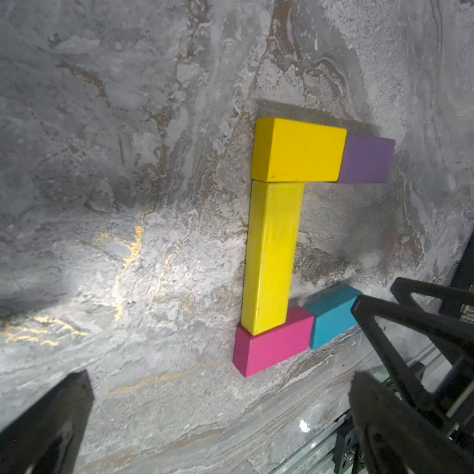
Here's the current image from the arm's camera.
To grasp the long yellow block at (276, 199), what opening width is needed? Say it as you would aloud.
three centimetres

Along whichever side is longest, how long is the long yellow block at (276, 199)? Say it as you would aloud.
nine centimetres

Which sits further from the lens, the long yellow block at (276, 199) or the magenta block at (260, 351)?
the magenta block

